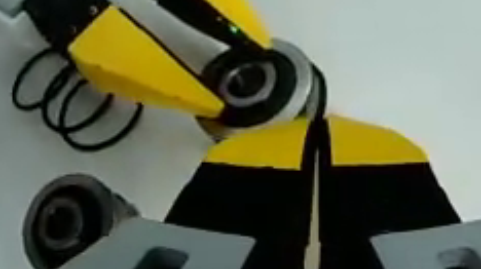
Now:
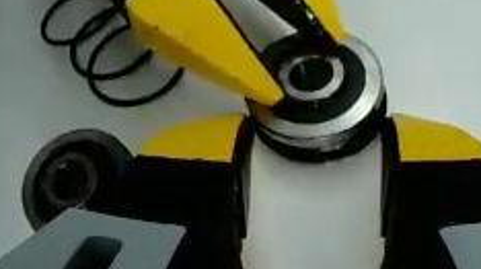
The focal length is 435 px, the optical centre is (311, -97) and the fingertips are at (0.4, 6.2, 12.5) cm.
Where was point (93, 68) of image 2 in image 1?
[64, 122]
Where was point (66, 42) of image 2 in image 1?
[37, 104]
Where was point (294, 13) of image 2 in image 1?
[220, 30]
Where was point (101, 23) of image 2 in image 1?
[63, 80]
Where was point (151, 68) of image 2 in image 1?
[114, 110]
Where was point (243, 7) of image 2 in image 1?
[176, 35]
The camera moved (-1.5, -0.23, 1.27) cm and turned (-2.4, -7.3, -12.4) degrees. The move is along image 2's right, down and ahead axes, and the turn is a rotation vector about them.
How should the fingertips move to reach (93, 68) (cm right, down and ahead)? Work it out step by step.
Match in image 1: (64, 122)
Lens distortion: too large to triangulate
Depth by eye ≈ 15.4 cm
Right of the camera ≈ -9.0 cm
Down from the camera ≈ 6.8 cm
Offset = (right, down, depth) − fingertips = (-9.0, 6.8, 15.4) − (0.4, 6.2, 12.5) = (-9.4, 0.6, 2.9) cm
Between the fingers? no
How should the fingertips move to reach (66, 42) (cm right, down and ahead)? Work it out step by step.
Match in image 1: (37, 104)
Lens distortion: too large to triangulate
Depth by eye ≈ 16.5 cm
Right of the camera ≈ -10.9 cm
Down from the camera ≈ 6.2 cm
Offset = (right, down, depth) − fingertips = (-10.9, 6.2, 16.5) − (0.4, 6.2, 12.5) = (-11.3, 0.0, 4.0) cm
Between the fingers? no
